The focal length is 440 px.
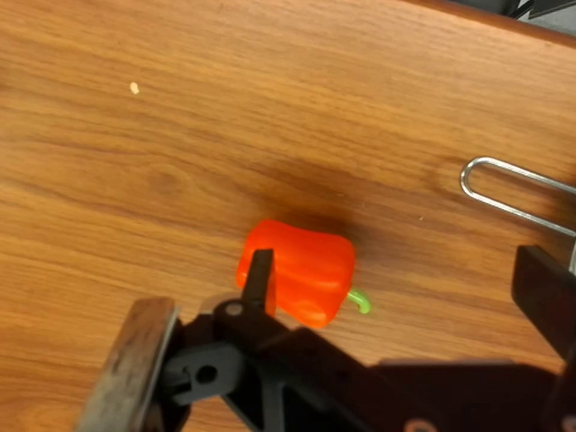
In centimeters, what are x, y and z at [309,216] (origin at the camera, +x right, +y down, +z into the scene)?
(1.2, 0.0, 24.5)

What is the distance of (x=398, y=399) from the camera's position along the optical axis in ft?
0.240

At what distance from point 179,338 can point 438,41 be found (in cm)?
18.0

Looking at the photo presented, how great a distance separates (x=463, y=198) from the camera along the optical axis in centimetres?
23.5

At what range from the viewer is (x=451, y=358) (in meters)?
0.279

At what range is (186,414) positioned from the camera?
117mm

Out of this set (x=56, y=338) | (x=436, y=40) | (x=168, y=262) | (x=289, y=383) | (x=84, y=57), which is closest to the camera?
(x=289, y=383)

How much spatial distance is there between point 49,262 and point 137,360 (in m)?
0.205

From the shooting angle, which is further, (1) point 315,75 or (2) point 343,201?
(2) point 343,201

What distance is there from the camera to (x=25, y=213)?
0.261 m

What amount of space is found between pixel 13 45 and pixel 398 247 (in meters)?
0.227

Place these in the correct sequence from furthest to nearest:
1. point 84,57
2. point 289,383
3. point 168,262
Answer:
point 168,262 > point 84,57 > point 289,383

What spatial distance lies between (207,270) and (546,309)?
18.3 cm

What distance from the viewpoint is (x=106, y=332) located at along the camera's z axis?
0.284m

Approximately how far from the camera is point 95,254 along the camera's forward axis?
26.6cm

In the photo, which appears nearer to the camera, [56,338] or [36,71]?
[36,71]

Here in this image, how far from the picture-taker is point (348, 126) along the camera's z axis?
0.742ft

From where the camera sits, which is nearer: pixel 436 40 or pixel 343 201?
pixel 436 40

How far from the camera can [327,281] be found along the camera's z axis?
0.209 metres

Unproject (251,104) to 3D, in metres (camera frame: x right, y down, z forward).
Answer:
(-0.018, -0.057, 0.227)

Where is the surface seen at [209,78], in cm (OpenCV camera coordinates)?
(-4.0, -7.0, 22.6)

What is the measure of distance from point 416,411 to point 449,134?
0.180m

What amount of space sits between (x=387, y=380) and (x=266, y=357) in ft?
0.083
